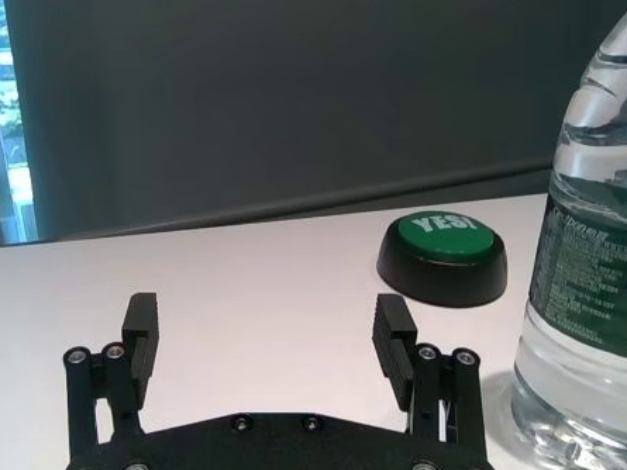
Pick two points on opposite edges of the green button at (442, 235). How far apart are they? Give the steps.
Actual size ≈ 6.0 cm
Opposite edges: (397, 229), (493, 243)
Size in pixels = √((493 − 397)² + (243 − 229)²) = 97 px
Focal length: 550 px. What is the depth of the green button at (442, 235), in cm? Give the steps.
Depth = focal length × actual size ÷ size in pixels = 550 × 6.0 ÷ 97 = 34.0 cm
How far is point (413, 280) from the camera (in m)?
0.35
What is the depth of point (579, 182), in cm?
20.3
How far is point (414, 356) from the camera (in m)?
0.14
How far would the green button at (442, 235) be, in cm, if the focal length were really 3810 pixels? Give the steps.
Depth = focal length × actual size ÷ size in pixels = 3810 × 6.0 ÷ 97 = 235.7 cm
